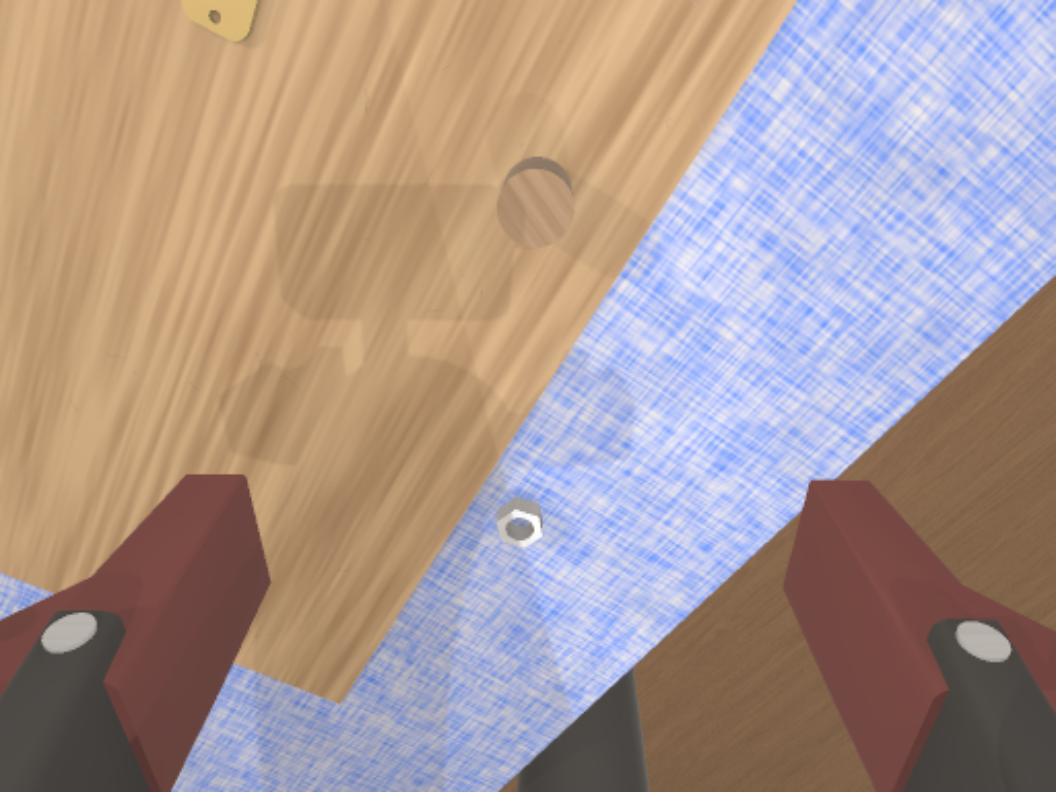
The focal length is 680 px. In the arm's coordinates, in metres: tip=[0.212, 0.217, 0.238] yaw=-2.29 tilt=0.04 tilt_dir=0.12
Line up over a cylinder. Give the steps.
Cylinder: at (537, 203)
Where the gripper would land: (543, 236)
Offset right in the image: about -0.002 m
Offset up in the image: about 0.018 m
Image right, in the arm's axes = (cos(yaw), sin(yaw)) = (cos(-2.29), sin(-2.29)) = (-0.659, -0.752)
Image up, in the arm's axes = (-sin(yaw), cos(yaw)) = (0.752, -0.659)
Move = offset right * image right + offset up * image up = -0.002 * (-0.659, -0.752) + 0.018 * (0.752, -0.659) = (0.015, -0.010) m
Target = tip + move = (0.212, 0.217) + (0.015, -0.010) = (0.227, 0.207) m
Distance to move = sqrt(0.015^2 + (-0.010)^2) = 0.018 m
Lined up to begin with (within 0.02 m)? 0.018 < 0.02, so yes
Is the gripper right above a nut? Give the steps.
Nut: at (520, 533)
Where the gripper would land: (543, 236)
Offset right in the image: about -0.008 m
Offset up in the image: about -0.138 m
Image right, in the arm's axes = (cos(yaw), sin(yaw)) = (cos(-2.29), sin(-2.29)) = (-0.659, -0.752)
Image up, in the arm's axes = (-sin(yaw), cos(yaw)) = (0.752, -0.659)
Move = offset right * image right + offset up * image up = -0.008 * (-0.659, -0.752) + (-0.138) * (0.752, -0.659) = (-0.099, 0.097) m
Target = tip + move = (0.212, 0.217) + (-0.099, 0.097) = (0.113, 0.314) m
Distance to move = sqrt((-0.099)^2 + 0.097^2) = 0.139 m
Lined up (within 0.02 m)? 0.139 >= 0.02, so no
